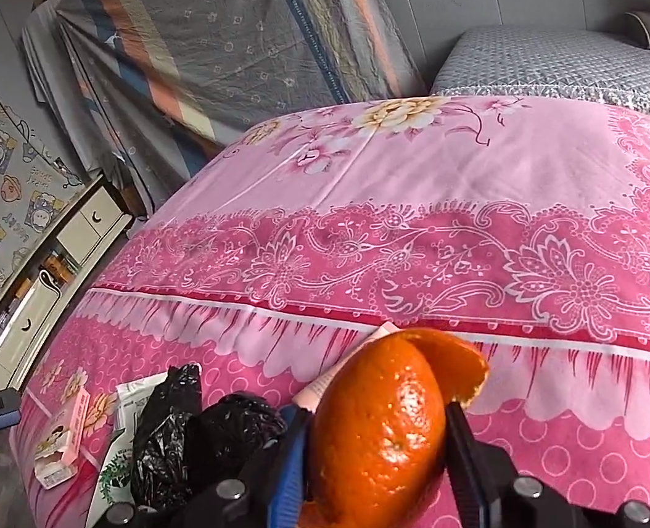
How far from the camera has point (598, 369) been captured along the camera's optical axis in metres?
0.154

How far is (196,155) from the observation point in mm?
1867

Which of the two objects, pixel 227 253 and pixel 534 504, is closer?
pixel 534 504

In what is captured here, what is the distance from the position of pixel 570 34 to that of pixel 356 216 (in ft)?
5.091

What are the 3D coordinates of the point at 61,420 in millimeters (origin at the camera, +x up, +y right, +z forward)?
(-127, -247, 263)

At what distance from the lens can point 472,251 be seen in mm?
263

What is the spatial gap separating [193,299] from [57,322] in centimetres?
221.0

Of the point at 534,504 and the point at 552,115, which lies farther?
the point at 552,115

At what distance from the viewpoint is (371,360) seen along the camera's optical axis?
4.19 inches

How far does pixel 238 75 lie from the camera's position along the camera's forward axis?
57.84 inches

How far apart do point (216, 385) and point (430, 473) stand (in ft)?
0.682

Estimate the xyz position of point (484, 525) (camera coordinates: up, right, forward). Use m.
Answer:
(-0.051, 0.030, 0.056)

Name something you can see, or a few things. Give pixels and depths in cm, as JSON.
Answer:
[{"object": "grey quilted sofa", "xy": [593, 70], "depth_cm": 75.8}, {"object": "carton", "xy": [63, 440], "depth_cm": 23.4}, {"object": "quilt", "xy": [501, 200], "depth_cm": 28.4}, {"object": "cream cabinet", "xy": [69, 249], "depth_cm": 203.1}, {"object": "black bag", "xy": [192, 440], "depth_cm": 17.5}]

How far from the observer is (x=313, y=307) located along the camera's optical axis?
28.6 cm

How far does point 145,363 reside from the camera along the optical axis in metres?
0.320

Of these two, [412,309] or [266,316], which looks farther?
[266,316]

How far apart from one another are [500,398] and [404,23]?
1875 millimetres

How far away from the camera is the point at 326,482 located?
0.286 feet
